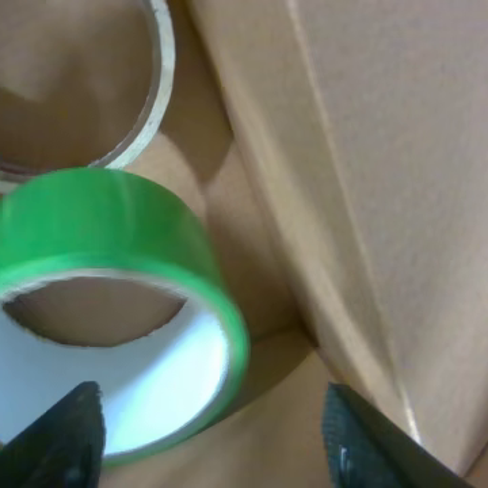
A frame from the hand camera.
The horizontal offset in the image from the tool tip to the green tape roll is 3.3 centimetres to the left.
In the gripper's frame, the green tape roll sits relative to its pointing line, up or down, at 2.8 centimetres up.
